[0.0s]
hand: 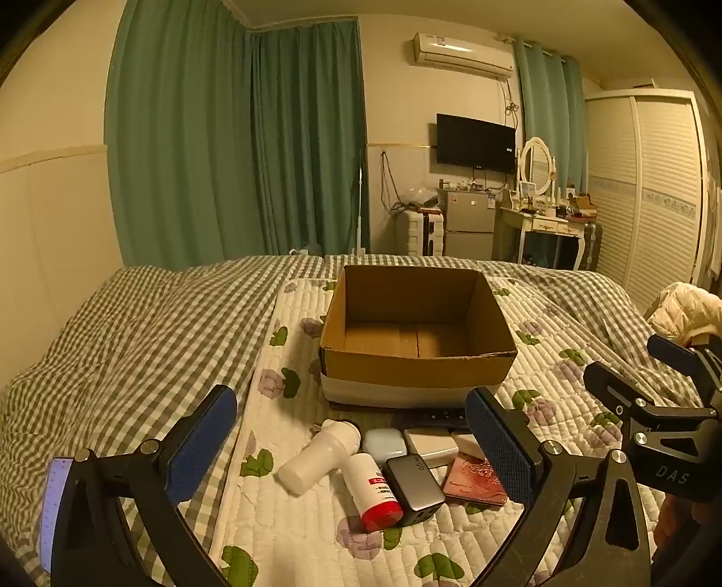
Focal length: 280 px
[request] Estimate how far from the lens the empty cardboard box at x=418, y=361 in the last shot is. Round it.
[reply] Around 11 inches
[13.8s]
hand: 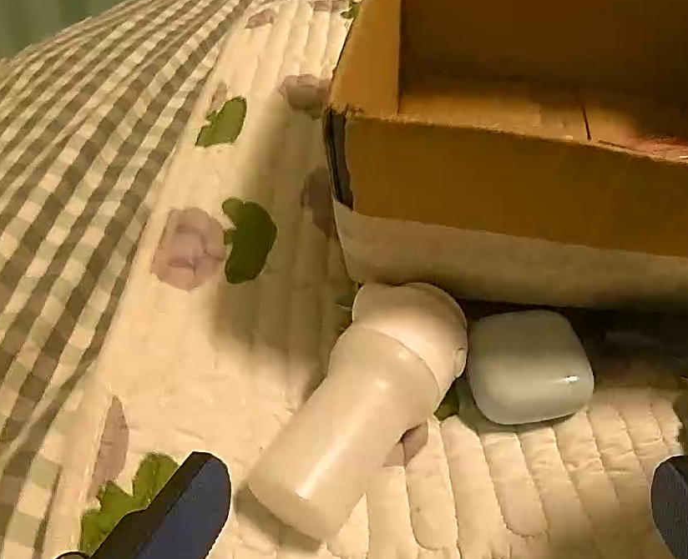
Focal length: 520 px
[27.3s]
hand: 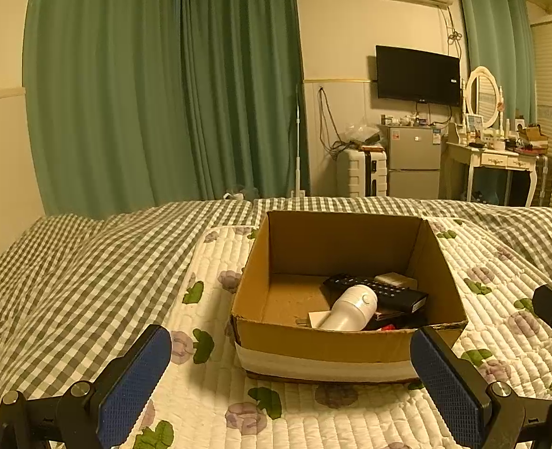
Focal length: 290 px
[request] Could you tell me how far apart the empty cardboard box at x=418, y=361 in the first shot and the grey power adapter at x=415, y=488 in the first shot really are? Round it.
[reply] Around 5 inches
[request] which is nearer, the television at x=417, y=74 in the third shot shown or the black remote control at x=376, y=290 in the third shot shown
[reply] The black remote control
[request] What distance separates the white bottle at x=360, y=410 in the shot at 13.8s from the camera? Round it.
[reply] Around 6 inches
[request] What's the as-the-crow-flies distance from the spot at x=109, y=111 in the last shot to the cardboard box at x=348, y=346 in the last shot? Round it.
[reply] Around 56 inches
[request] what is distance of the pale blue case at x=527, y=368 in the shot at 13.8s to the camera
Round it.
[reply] Around 7 inches
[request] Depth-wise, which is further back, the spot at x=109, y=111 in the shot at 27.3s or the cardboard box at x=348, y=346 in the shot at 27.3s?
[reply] The spot at x=109, y=111 in the shot at 27.3s
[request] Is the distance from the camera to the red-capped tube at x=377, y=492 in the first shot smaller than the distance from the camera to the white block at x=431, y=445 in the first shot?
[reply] Yes
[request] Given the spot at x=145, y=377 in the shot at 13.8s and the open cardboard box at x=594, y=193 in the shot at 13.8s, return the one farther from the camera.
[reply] The spot at x=145, y=377 in the shot at 13.8s
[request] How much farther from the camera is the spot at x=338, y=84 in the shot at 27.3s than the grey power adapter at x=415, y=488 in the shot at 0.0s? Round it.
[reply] 71 inches
